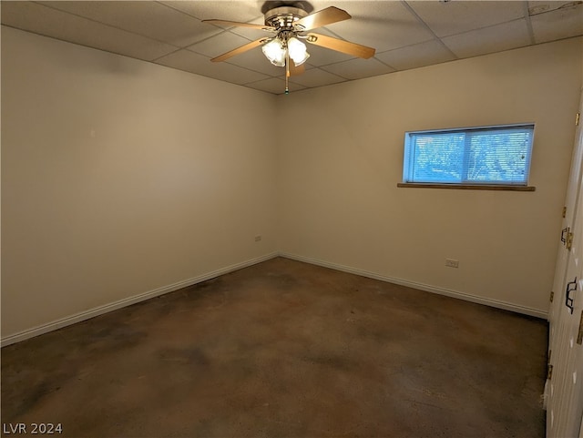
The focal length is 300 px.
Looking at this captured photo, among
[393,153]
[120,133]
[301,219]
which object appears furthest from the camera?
[301,219]

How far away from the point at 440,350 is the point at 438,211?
158 cm

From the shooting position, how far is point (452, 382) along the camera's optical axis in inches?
82.1

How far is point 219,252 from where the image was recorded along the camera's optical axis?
4160 mm

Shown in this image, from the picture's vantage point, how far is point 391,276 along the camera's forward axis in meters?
3.88

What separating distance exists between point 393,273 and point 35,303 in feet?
12.4

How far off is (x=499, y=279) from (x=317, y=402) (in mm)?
2392

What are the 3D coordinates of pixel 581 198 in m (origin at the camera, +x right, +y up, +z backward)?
(1.43, 0.10, -1.47)

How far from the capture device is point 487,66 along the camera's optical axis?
2.95 meters

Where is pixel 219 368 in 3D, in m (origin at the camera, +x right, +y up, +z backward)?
(-0.54, -1.12, -2.24)

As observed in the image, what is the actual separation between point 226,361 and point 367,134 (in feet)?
10.0

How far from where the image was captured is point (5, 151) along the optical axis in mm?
2396

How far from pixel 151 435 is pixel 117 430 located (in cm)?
22

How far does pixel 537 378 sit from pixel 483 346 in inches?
16.6

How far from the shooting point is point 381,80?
3.63 meters

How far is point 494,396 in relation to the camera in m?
1.96

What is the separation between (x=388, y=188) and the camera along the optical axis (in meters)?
3.77

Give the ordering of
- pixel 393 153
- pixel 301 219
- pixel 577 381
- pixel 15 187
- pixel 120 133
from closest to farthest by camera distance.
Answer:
pixel 577 381 < pixel 15 187 < pixel 120 133 < pixel 393 153 < pixel 301 219

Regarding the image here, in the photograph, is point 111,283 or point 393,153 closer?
point 111,283

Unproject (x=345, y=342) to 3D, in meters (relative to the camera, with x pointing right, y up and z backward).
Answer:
(0.46, -1.06, -2.56)

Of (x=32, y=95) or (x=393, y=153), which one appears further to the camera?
(x=393, y=153)

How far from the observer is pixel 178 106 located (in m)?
3.48

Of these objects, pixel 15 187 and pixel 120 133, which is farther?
pixel 120 133
